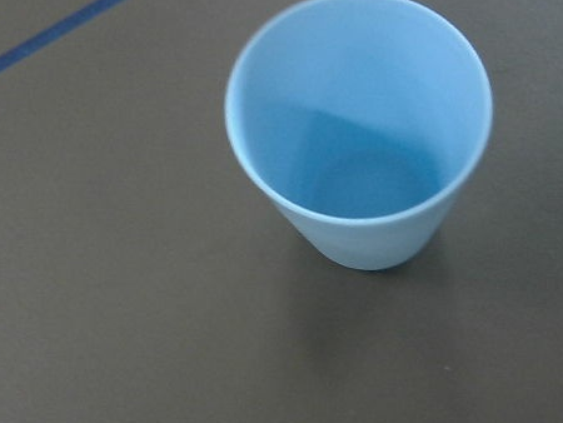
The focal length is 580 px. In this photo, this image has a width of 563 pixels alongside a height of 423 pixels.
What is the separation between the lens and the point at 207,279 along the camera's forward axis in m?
0.246

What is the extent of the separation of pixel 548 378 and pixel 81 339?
0.183 meters

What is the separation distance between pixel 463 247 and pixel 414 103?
6.3 centimetres

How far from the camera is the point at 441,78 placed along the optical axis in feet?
0.620

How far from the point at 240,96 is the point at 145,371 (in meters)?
0.121

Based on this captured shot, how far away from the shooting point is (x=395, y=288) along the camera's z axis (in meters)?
0.231

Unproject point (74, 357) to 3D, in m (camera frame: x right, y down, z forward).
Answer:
(-0.083, 0.059, 0.244)

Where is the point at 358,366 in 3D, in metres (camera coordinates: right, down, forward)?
(0.029, 0.059, 0.223)

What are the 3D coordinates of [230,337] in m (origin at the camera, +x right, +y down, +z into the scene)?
(-0.020, 0.050, 0.236)

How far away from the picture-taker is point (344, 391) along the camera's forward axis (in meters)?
0.221

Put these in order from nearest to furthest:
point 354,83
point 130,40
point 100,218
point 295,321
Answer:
point 354,83 → point 295,321 → point 100,218 → point 130,40

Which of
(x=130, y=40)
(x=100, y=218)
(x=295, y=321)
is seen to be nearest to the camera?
(x=295, y=321)

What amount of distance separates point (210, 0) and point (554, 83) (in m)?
0.174

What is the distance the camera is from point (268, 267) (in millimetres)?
243

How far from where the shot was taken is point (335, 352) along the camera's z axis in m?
0.226

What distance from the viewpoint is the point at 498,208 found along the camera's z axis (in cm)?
23.4

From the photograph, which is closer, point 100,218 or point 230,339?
point 230,339

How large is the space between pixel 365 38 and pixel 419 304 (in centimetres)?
10.4

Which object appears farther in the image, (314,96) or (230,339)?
(230,339)

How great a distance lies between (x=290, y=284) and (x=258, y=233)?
27mm

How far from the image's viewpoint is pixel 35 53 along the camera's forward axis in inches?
12.10

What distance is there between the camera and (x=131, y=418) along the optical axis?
0.232 meters

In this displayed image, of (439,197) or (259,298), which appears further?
(259,298)
